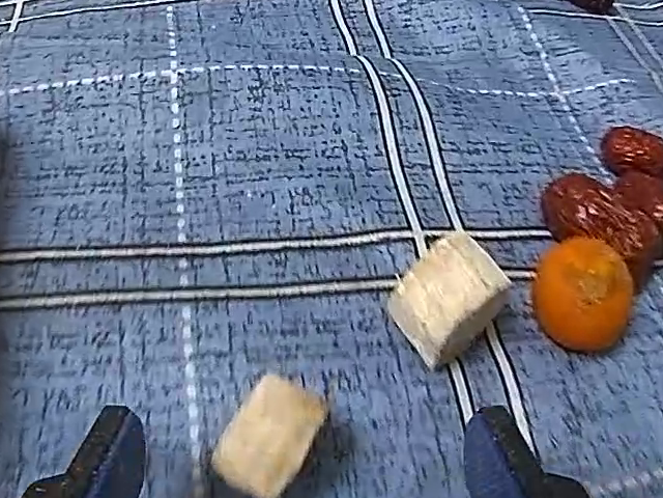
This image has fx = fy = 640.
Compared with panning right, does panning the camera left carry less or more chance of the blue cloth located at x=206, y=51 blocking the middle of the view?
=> more
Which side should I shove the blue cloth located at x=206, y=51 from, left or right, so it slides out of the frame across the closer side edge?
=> right
